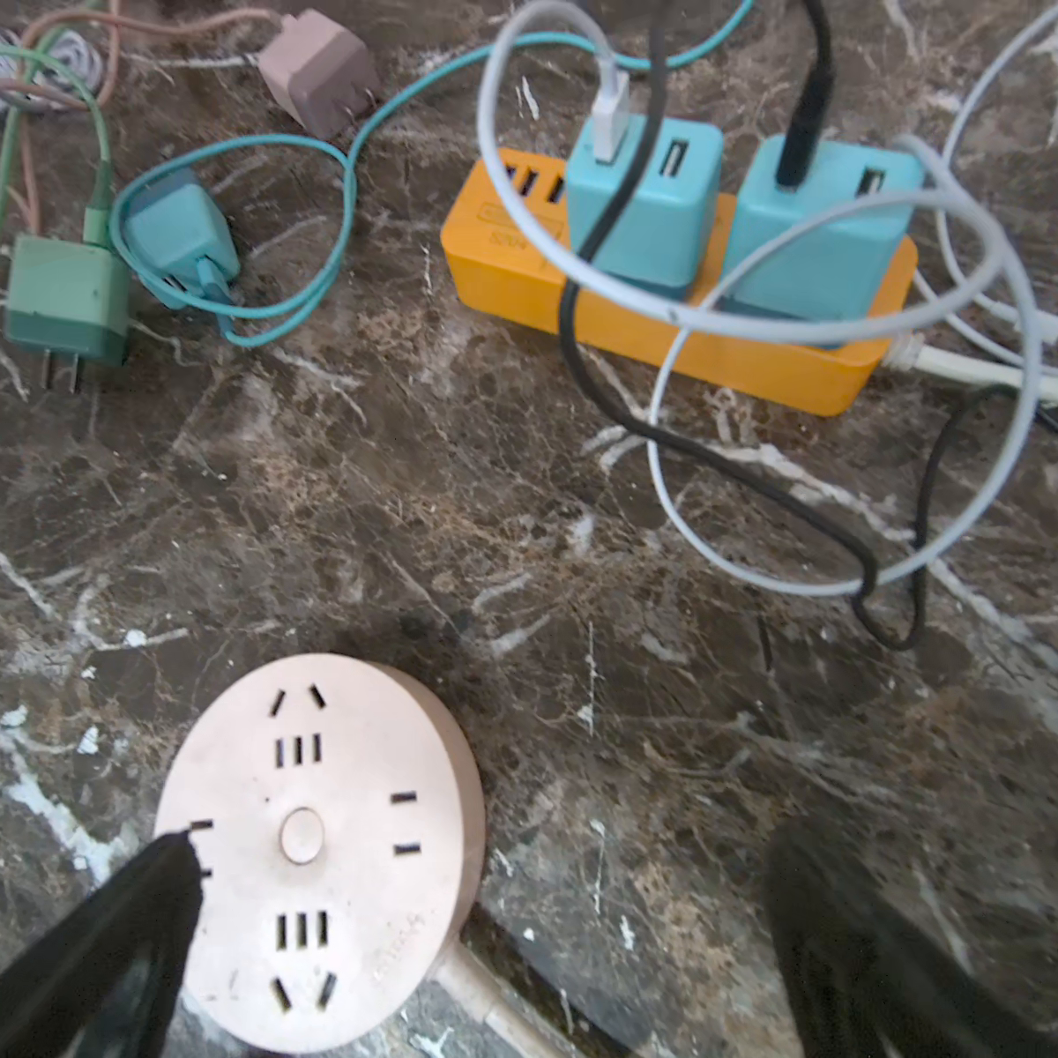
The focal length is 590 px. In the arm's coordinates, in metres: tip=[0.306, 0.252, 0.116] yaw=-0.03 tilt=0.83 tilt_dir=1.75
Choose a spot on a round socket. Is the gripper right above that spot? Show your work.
Round socket: at (316, 852)
Where the gripper would land: (547, 803)
Offset right in the picture ≈ -0.066 m
Offset up in the picture ≈ -0.011 m
Picture right, in the arm's axes = (cos(yaw), sin(yaw)) = (cos(-0.03), sin(-0.03)) = (1.000, -0.030)
Picture up, in the arm's axes = (-sin(yaw), cos(yaw)) = (0.030, 1.000)
Move = offset right · picture right + offset up · picture up = -0.066 · (1.000, -0.030) + (-0.011) · (0.030, 1.000) = (-0.066, -0.009) m
Target = tip + move = (0.306, 0.252) + (-0.066, -0.009) = (0.240, 0.243) m
Length of the move = √((-0.066)² + (-0.009)²) = 0.067 m
Lined up (within 0.02 m)? 0.067 ≥ 0.02, so no
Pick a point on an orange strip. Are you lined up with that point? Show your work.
Orange strip: at (505, 266)
Where the gripper would land: (547, 803)
Offset right in the picture ≈ -0.005 m
Offset up in the picture ≈ 0.172 m
Picture right, in the arm's axes = (cos(yaw), sin(yaw)) = (cos(-0.03), sin(-0.03)) = (1.000, -0.030)
Picture up, in the arm's axes = (-sin(yaw), cos(yaw)) = (0.030, 1.000)
Move = offset right · picture right + offset up · picture up = -0.005 · (1.000, -0.030) + 0.172 · (0.030, 1.000) = (0.000, 0.172) m
Target = tip + move = (0.306, 0.252) + (0.000, 0.172) = (0.306, 0.424) m
Length of the move = √(0.000² + 0.172²) = 0.172 m
Lined up (within 0.02 m)? 0.172 ≥ 0.02, so no
